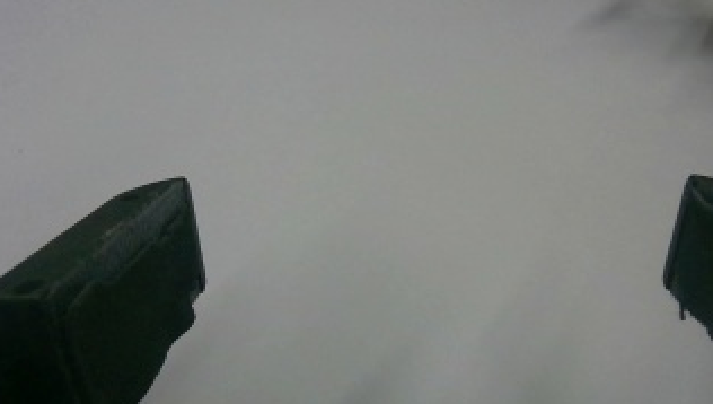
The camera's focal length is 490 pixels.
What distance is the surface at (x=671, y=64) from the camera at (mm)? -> That's 309 millimeters.
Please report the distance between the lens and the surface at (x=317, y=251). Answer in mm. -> It's roughly 178 millimeters from the lens.
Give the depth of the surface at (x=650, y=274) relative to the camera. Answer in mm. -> 177 millimeters.
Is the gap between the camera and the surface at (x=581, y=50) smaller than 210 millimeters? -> no
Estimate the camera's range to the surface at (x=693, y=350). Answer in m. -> I'd estimate 0.154 meters.
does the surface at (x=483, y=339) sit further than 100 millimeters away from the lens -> yes
